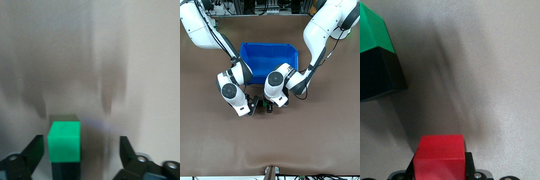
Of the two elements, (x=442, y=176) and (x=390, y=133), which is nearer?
(x=442, y=176)

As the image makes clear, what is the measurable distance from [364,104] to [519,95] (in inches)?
5.76

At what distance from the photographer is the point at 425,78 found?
165mm

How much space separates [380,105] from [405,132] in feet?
0.117

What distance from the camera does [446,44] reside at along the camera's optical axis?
0.162 meters

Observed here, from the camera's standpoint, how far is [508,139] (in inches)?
6.34

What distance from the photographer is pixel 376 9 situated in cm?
16.6

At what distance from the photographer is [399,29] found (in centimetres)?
16.5

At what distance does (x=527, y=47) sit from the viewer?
157 mm

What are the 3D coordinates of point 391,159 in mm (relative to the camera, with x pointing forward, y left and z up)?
(170, 57, -68)

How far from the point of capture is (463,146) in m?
0.131

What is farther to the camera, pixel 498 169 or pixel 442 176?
pixel 498 169

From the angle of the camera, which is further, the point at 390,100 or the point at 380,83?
the point at 390,100

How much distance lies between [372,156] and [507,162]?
0.132 m

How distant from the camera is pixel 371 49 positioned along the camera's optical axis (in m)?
0.132

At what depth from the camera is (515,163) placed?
0.529 ft

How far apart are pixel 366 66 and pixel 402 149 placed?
84mm

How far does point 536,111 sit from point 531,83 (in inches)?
1.04

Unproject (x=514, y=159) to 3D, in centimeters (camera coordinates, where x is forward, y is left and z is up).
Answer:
(16.1, -6.1, -6.6)

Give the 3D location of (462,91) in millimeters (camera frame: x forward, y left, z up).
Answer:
(163, -11, -2)

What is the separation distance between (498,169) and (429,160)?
82mm
